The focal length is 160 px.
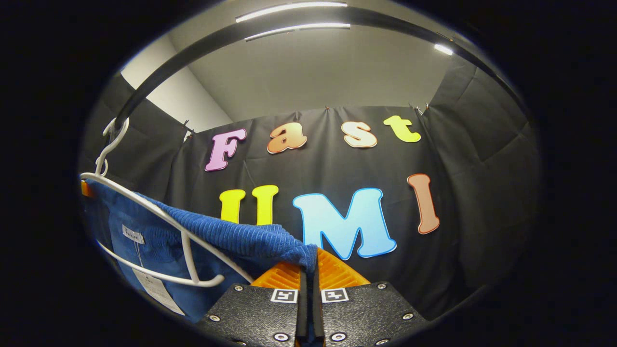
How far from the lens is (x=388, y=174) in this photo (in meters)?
0.59

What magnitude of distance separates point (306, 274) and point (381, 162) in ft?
2.11

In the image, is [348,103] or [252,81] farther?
[348,103]

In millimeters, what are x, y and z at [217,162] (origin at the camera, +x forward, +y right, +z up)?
(772, -532, 95)

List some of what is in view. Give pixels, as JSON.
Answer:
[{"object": "rail", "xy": [231, 34]}]

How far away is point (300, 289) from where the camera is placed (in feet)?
0.23

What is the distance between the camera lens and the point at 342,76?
63.60 inches

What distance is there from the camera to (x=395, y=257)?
0.42 metres

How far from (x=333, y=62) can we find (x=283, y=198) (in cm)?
193.0

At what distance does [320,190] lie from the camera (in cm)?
60.4

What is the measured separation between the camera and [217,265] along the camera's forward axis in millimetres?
125

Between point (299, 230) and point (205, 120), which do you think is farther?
point (205, 120)

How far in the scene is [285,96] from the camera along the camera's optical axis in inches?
76.52

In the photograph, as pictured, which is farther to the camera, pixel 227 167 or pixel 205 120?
pixel 205 120

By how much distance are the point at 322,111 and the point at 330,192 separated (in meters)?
0.62

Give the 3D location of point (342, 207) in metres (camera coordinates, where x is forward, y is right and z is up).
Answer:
(0.544, 0.120, -0.127)

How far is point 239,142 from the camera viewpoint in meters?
0.84

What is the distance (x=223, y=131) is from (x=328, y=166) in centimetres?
76.9
